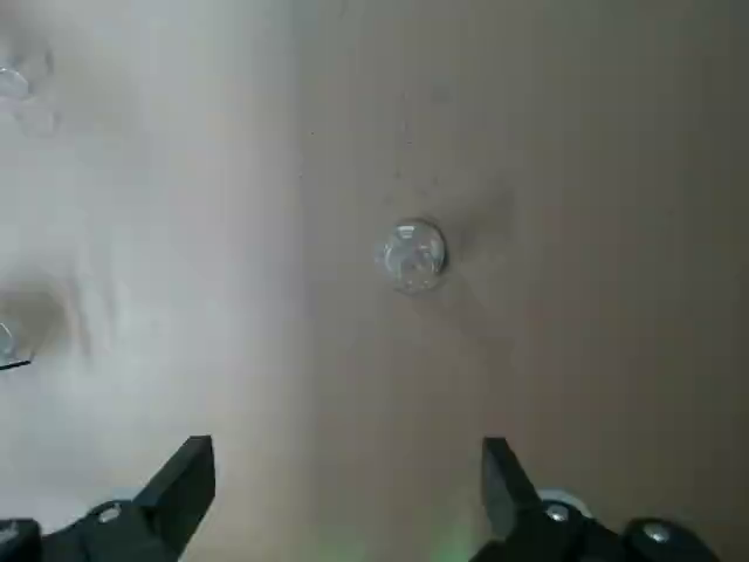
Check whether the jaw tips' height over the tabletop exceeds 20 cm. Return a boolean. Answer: true
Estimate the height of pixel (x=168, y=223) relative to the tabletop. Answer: 0.0 cm
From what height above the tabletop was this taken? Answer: 59.1 cm
